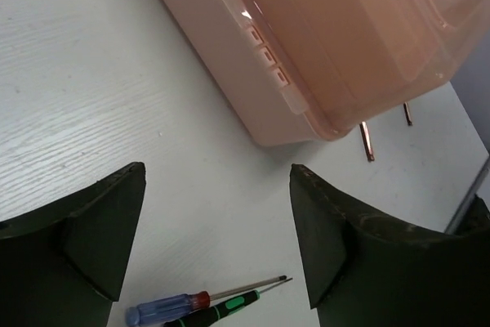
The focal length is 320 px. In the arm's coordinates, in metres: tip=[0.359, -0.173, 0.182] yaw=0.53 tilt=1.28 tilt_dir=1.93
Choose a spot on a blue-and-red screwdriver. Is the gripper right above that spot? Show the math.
Blue-and-red screwdriver: pixel (169, 309)
Spot straight below the gripper: (130, 207)
Gap right in the image: about 0.039 m
Gap up in the image: about -0.083 m
Image right, in the arm's axes = (cos(yaw), sin(yaw)) = (cos(0.53), sin(0.53)) = (0.863, 0.506)
Image up, in the arm's axes = (-sin(yaw), cos(yaw)) = (-0.506, 0.863)
Move = gap right * image right + gap up * image up = 0.039 * (0.863, 0.506) + (-0.083) * (-0.506, 0.863) = (0.076, -0.052) m
Target = tip + move = (0.359, -0.173) + (0.076, -0.052) = (0.435, -0.225) m
Distance to move = sqrt(0.076^2 + (-0.052)^2) = 0.092 m
Lined up (within 0.02 m)? 0.092 >= 0.02, so no
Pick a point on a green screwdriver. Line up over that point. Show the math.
Green screwdriver: pixel (212, 313)
Spot straight below the gripper: (130, 207)
Gap right in the image: about 0.081 m
Gap up in the image: about -0.089 m
Image right, in the arm's axes = (cos(yaw), sin(yaw)) = (cos(0.53), sin(0.53)) = (0.863, 0.506)
Image up, in the arm's axes = (-sin(yaw), cos(yaw)) = (-0.506, 0.863)
Move = gap right * image right + gap up * image up = 0.081 * (0.863, 0.506) + (-0.089) * (-0.506, 0.863) = (0.115, -0.036) m
Target = tip + move = (0.359, -0.173) + (0.115, -0.036) = (0.474, -0.209) m
Distance to move = sqrt(0.115^2 + (-0.036)^2) = 0.121 m
Lined up before the move (within 0.02 m)? 0.121 >= 0.02, so no
